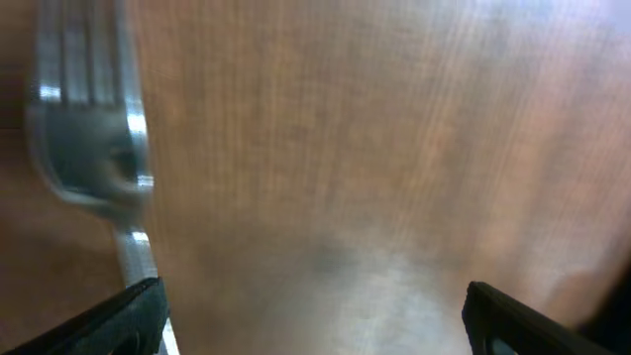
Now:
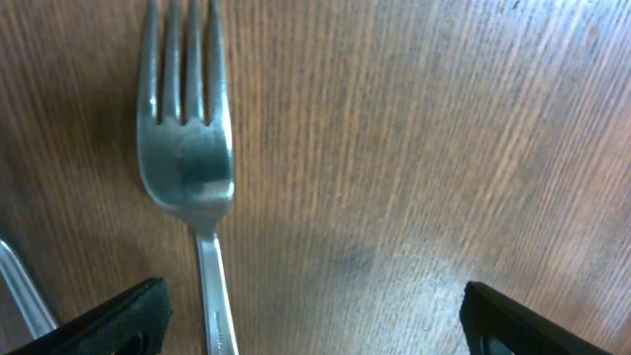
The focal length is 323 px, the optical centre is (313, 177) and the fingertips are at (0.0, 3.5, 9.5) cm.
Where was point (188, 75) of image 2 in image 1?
[93, 61]
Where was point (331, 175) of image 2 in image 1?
[255, 165]
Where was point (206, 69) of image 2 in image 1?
[114, 55]
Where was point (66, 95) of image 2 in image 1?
out of view
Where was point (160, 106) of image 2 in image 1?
[65, 92]
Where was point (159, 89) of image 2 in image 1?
[62, 75]
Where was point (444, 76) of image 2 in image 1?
[361, 64]
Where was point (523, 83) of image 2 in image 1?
[436, 73]
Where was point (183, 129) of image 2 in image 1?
[89, 116]
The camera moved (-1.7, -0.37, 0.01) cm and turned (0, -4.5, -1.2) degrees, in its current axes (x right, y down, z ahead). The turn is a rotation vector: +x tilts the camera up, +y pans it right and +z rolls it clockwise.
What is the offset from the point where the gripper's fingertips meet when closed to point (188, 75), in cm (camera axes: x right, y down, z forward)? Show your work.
Match in image 1: (93, 61)
Lens distortion: small
With the camera's turn undone = (93, 61) rotated by (0, 4.5, 1.2) degrees = (131, 62)
Shift in x = 131 - 188 = -57 px
Pixels from centre = 131 - 313 = -182 px
Depth = (focal length * move right - pixels from centre * move ahead) / shift = (323 * (-1.7) - (-182) * 0.01) / (-57) = (-549.1 - (-1.82)) / (-57) = -547.28 / (-57) = 9.6 cm
Right of the camera = (x - centre x) * depth / focal length = (188 - 313) * 9.6 / 323 = -3.7 cm
Down from the camera = (y - centre y) * depth / focal length = (75 - 177) * 9.6 / 323 = -3.0 cm
From the fingertips = (right, down, depth) - fingertips = (-3.7, -3.0, 9.6) - (0.0, 3.5, 9.5) = (-3.7, -6.5, 0.1) cm
If I closed now, would that point be between the fingertips? no
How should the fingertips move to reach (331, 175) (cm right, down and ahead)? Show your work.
Match in image 1: (255, 165)
Lens distortion: small
With the camera's turn undone = (255, 165) rotated by (0, 4.5, 1.2) degrees = (281, 164)
Shift in x = 281 - 331 = -50 px
Pixels from centre = 281 - 313 = -32 px
Depth = (focal length * move right - pixels from centre * move ahead) / shift = (323 * (-1.7) - (-32) * 0.01) / (-50) = (-549.1 - (-0.32)) / (-50) = -548.78 / (-50) = 11.0 cm
Right of the camera = (x - centre x) * depth / focal length = (331 - 313) * 11.0 / 323 = 0.6 cm
Down from the camera = (y - centre y) * depth / focal length = (175 - 177) * 11.0 / 323 = -0.1 cm
From the fingertips = (right, down, depth) - fingertips = (0.6, -0.1, 11.0) - (0.0, 3.5, 9.5) = (0.6, -3.6, 1.5) cm
If I closed now, would that point be between the fingertips? no
